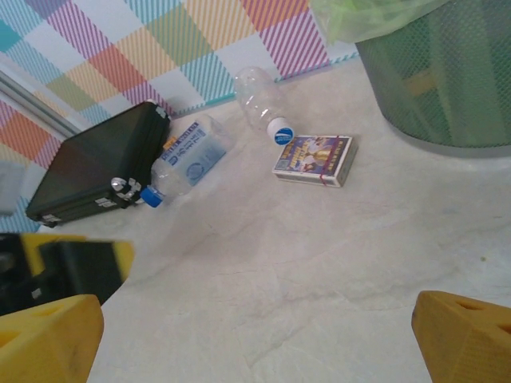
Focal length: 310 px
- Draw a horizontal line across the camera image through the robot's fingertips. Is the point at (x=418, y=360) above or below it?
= below
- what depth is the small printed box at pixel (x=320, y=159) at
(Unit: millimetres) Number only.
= 361
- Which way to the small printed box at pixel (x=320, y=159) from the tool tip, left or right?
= right
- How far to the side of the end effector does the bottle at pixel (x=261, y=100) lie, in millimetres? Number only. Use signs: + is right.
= +10
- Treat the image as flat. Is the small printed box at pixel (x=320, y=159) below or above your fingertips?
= above
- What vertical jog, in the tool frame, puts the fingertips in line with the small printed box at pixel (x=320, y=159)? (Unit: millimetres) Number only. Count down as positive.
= +53
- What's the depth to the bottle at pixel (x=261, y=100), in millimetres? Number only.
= 417
